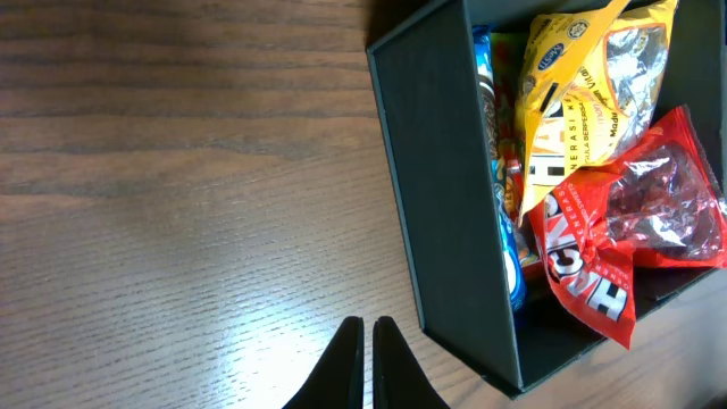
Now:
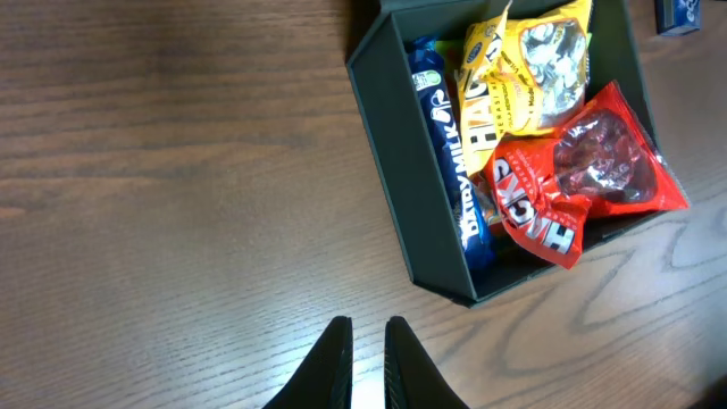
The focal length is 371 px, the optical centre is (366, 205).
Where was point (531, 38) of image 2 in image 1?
[608, 43]
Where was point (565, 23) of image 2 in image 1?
[649, 28]
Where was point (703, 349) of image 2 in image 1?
[690, 383]
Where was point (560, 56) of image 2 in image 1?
[640, 70]
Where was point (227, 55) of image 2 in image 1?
[202, 18]
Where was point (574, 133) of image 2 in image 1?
[637, 170]
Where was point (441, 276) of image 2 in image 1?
[470, 343]
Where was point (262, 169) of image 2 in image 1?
[245, 188]
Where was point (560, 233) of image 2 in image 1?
[611, 293]
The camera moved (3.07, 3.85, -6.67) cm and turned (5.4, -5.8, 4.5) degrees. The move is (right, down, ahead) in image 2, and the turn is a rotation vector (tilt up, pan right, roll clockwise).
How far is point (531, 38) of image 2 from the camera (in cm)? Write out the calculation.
Same point in image 1: (608, 43)
Lens distortion: small
Without the rotation = (608, 43) rotated by (-5.4, 5.8, -4.5) degrees = (641, 53)
Shift in x = 641 - 531 = 110 px
Pixels from centre = 641 - 366 = 275 px
Depth = (focal length * move right - pixels from centre * move ahead) / shift = (371 * 3.07 - 275 * (-6.67)) / 110 = (1138.97 - (-1834.25)) / 110 = 2973.22 / 110 = 27.0 cm
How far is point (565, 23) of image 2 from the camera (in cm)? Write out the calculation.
Same point in image 1: (649, 28)
Lens distortion: small
Without the rotation = (649, 28) rotated by (-5.4, 5.8, -4.5) degrees = (684, 33)
Shift in x = 684 - 565 = 119 px
Pixels from centre = 684 - 366 = 318 px
Depth = (focal length * move right - pixels from centre * move ahead) / shift = (371 * 3.07 - 318 * (-6.67)) / 119 = (1138.97 - (-2121.06)) / 119 = 3260.03 / 119 = 27.4 cm
